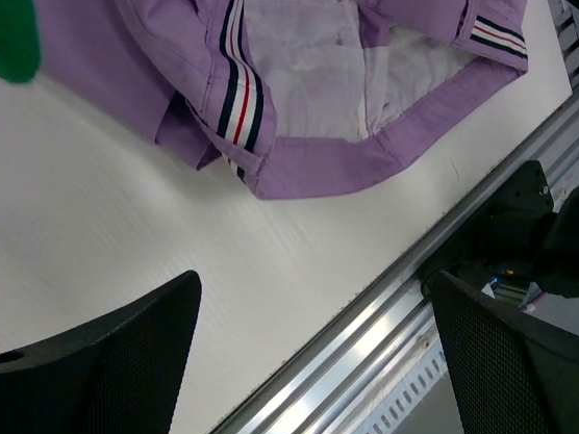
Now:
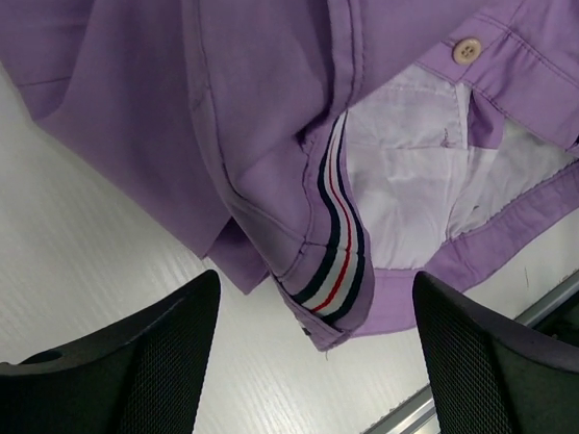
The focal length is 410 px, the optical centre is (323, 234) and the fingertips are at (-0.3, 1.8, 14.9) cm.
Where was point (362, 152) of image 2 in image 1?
[266, 48]
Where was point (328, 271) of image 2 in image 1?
[234, 98]
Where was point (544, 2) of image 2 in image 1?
out of view
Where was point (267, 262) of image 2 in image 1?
[188, 100]
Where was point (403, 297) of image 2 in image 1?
[325, 161]
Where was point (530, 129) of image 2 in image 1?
[413, 27]
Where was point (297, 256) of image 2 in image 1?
[207, 86]
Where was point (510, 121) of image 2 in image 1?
[396, 25]
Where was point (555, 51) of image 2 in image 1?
out of view
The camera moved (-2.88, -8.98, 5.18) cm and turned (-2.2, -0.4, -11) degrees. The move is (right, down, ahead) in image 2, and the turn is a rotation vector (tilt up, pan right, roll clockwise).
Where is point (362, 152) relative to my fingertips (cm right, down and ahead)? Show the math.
Same point in image 1: (266, 48)
Lens distortion: small
With the camera's turn undone = (266, 48) rotated by (2.2, 0.4, 11) degrees = (307, 21)
Shift in y = 21 - 152 = -131 px
Pixels from centre = 21 - 234 = -213 px
Depth = (focal length * move down - pixels from centre * move ahead) / shift = (410 * (-8.98) - (-213) * 5.18) / (-131) = (-3681.8 - (-1103.34)) / (-131) = -2578.46 / (-131) = 19.7 cm
Right of the camera = (x - centre x) * depth / focal length = (362 - 323) * 19.7 / 410 = 1.9 cm
Down from the camera = (y - centre y) * depth / focal length = (152 - 234) * 19.7 / 410 = -3.9 cm
Offset = (right, down, depth) - fingertips = (1.9, -3.9, 19.7) - (-0.3, 1.8, 14.9) = (2.2, -5.7, 4.8) cm
Between the fingers? no
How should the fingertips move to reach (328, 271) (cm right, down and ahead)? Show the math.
Same point in image 1: (234, 98)
Lens distortion: small
With the camera's turn undone = (234, 98) rotated by (2.2, 0.4, 11) degrees = (265, 66)
Shift in y = 66 - 271 = -205 px
Pixels from centre = 66 - 234 = -168 px
Depth = (focal length * move down - pixels from centre * move ahead) / shift = (410 * (-8.98) - (-168) * 5.18) / (-205) = (-3681.8 - (-870.24)) / (-205) = -2811.56 / (-205) = 13.7 cm
Right of the camera = (x - centre x) * depth / focal length = (328 - 323) * 13.7 / 410 = 0.2 cm
Down from the camera = (y - centre y) * depth / focal length = (271 - 234) * 13.7 / 410 = 1.2 cm
Offset = (right, down, depth) - fingertips = (0.2, 1.2, 13.7) - (-0.3, 1.8, 14.9) = (0.5, -0.6, -1.2) cm
Between the fingers? maybe
